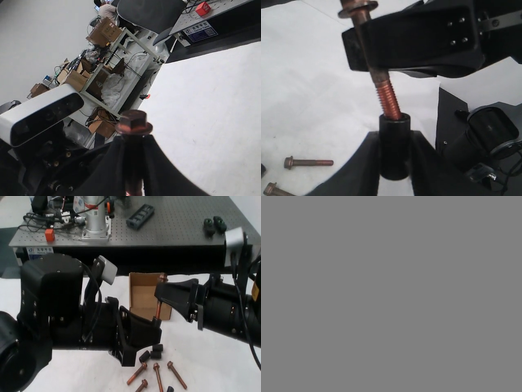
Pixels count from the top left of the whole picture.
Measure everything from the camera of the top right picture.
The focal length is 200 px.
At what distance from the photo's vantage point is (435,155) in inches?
3.41

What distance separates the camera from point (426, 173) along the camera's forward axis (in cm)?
7.4

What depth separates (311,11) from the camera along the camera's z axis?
637 millimetres

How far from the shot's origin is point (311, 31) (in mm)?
562

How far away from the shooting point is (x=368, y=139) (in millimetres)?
103

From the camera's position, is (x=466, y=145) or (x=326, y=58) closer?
(x=466, y=145)

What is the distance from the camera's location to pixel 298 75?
42.9 centimetres

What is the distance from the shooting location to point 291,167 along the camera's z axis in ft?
0.99

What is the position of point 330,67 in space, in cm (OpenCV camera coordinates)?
(-15.1, -5.2, 49.3)

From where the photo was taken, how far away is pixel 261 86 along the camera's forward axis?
0.37 meters

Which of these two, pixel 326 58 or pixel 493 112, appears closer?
pixel 493 112

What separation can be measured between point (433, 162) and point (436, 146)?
0.38m

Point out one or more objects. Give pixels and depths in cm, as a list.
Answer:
- black sleeve (394, 153): 10.4 cm
- bolt (386, 96): 10.6 cm

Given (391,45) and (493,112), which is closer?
(391,45)

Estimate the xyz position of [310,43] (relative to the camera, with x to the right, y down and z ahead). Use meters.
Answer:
(-0.210, -0.118, 0.522)

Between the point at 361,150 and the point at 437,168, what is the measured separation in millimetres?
34

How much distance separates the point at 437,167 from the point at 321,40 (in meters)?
0.55

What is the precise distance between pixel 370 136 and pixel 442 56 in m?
0.06
